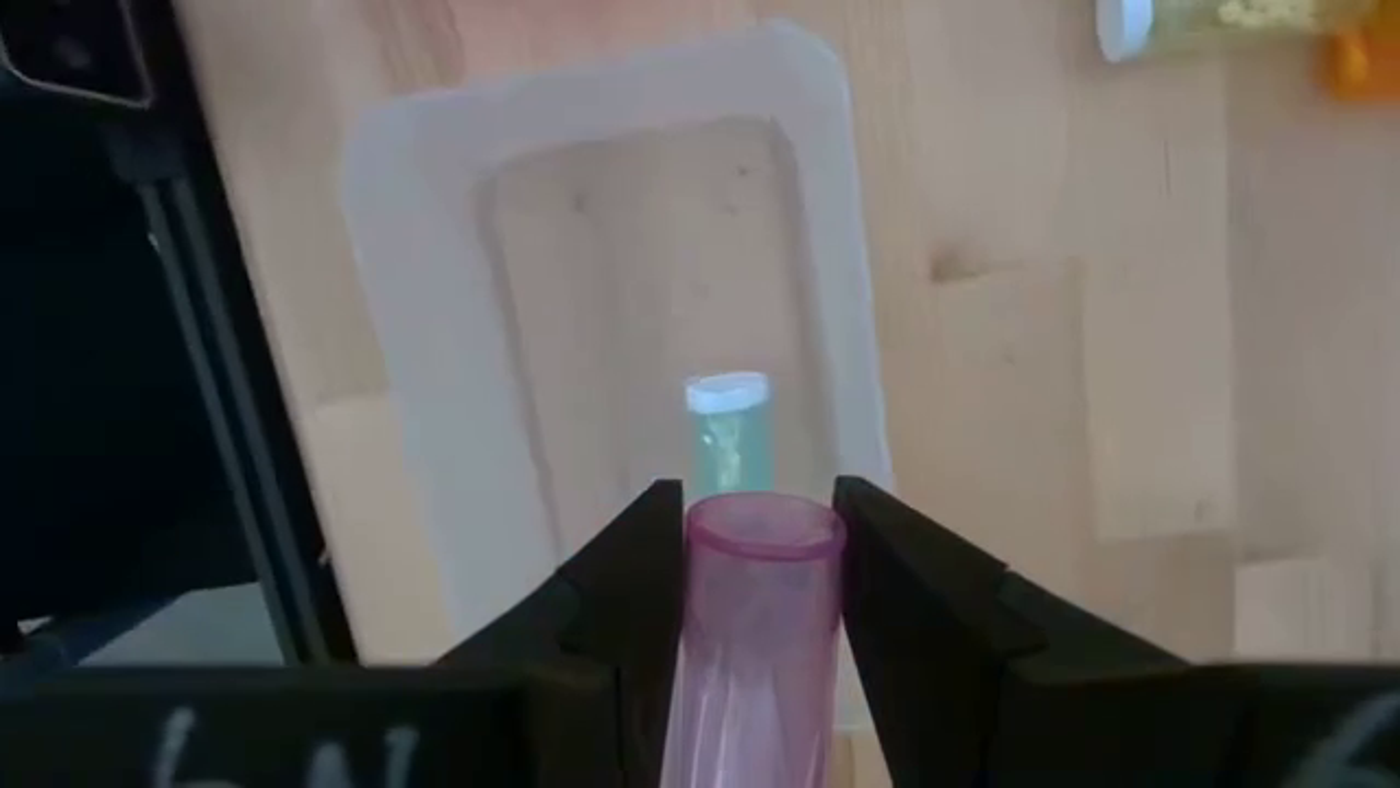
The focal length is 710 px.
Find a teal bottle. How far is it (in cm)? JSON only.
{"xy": [729, 438], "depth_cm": 24.7}
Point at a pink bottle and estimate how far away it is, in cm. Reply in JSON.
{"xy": [764, 592], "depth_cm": 10.8}
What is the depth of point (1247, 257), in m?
0.222
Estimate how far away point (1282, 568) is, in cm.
24.2
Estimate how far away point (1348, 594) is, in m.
0.242
